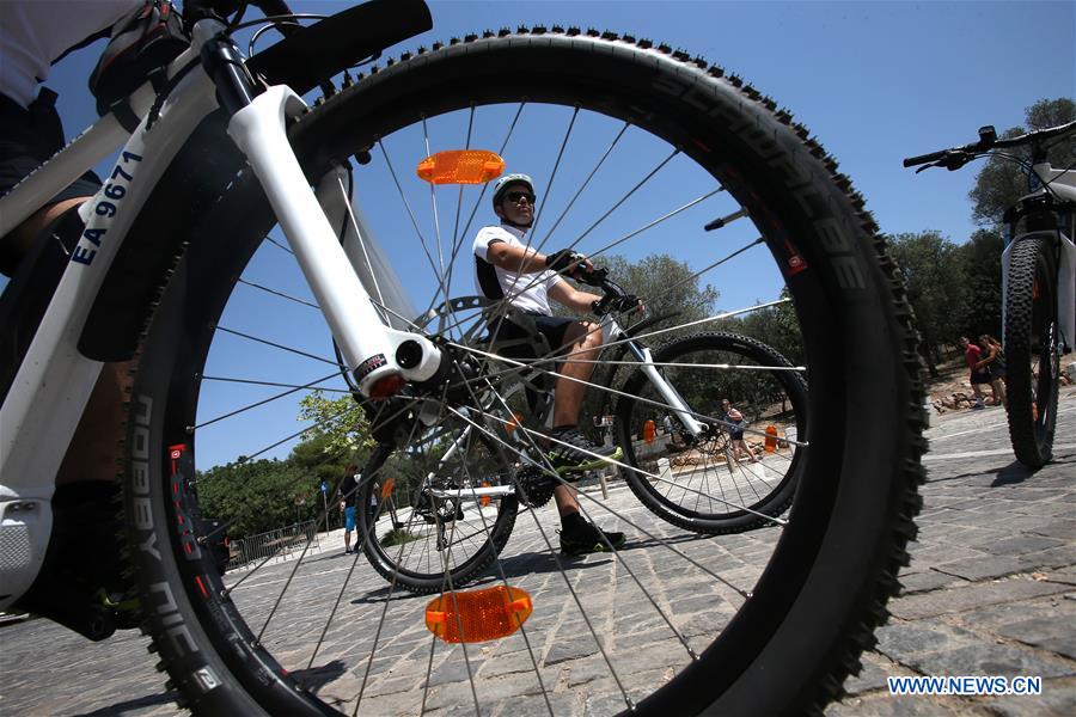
Q1. Length of the black cycling shoe located at (579, 453)?
A1. close to 0.26m

Q2. Estimate depth: the bicycle frame located at (648, 372).
A2. Depth: 3.03m.

